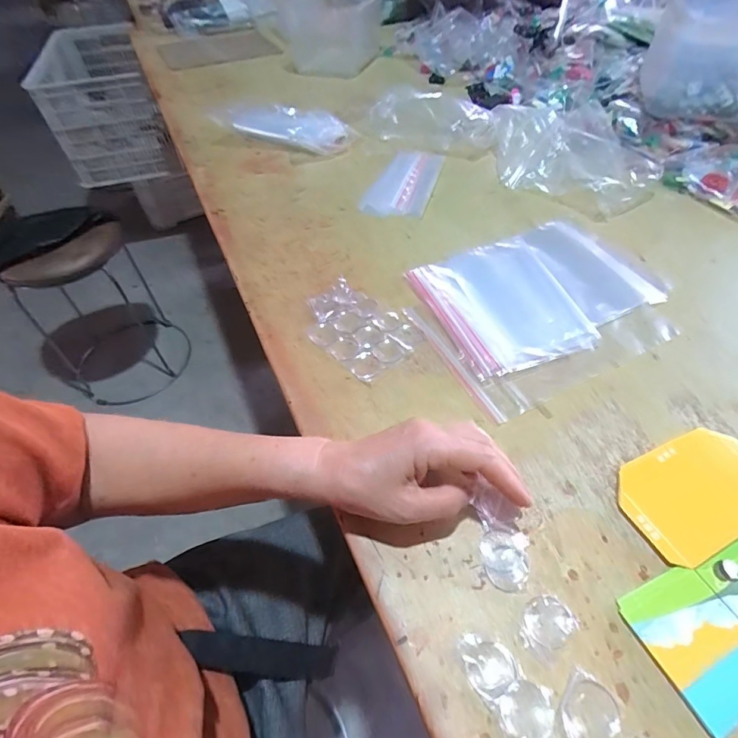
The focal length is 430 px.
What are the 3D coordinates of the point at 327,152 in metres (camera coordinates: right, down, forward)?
(-0.071, -0.368, 0.733)

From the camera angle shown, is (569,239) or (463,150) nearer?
(569,239)

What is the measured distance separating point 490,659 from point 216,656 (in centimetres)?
24.6

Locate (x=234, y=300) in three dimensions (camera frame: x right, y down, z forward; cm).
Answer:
(-46.6, -23.8, 149.2)

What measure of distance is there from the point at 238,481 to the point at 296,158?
607mm

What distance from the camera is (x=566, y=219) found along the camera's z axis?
0.590 metres

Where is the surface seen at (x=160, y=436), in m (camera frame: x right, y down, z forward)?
(-0.163, 0.053, 0.338)

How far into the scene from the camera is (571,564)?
1.017 feet

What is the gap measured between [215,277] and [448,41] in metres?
1.009

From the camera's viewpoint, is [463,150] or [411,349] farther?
[463,150]

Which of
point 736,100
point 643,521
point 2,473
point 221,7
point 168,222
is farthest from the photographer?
point 168,222

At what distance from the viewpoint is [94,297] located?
1483 millimetres

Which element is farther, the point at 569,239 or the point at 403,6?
the point at 403,6

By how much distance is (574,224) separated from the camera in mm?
582

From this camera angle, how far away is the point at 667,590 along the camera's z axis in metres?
0.296

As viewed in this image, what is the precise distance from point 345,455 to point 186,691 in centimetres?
20.1

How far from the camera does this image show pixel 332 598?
1.651 feet

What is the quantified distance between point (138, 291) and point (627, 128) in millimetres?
1521

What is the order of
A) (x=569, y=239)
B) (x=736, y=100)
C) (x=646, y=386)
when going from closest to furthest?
(x=646, y=386)
(x=569, y=239)
(x=736, y=100)

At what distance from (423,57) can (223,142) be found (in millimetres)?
606

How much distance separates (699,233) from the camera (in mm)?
569

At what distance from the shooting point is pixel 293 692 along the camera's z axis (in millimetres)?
434

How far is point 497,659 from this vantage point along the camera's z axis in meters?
0.272
